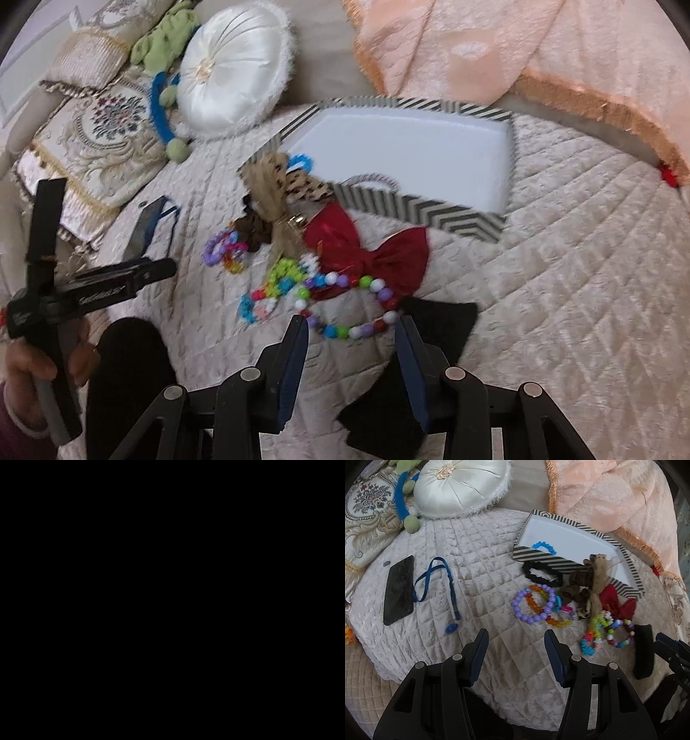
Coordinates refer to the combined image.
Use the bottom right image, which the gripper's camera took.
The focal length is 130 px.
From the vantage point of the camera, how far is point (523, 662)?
155 millimetres

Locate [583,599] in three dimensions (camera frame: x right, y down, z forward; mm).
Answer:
(109, -3, 195)

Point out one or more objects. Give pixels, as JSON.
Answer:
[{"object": "purple bead bracelet", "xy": [534, 604]}]

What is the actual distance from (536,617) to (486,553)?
16.7 centimetres

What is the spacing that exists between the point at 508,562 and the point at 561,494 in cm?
36.9

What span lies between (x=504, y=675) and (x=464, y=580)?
6.19 inches

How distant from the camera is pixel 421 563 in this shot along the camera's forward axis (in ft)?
0.75

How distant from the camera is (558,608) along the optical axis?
18.2cm

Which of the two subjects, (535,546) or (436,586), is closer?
(436,586)

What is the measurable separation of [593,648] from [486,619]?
0.526 feet

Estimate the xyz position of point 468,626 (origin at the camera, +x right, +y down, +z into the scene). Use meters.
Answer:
(-0.064, 0.033, 0.169)

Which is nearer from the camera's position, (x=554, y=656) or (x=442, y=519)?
(x=554, y=656)

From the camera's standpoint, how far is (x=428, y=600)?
0.18 m

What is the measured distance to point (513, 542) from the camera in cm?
29.1

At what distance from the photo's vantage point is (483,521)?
0.34m

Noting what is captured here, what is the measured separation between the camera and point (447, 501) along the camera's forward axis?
28.7 cm

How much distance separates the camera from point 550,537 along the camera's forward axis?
31.2cm

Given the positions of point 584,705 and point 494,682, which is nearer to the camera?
point 584,705
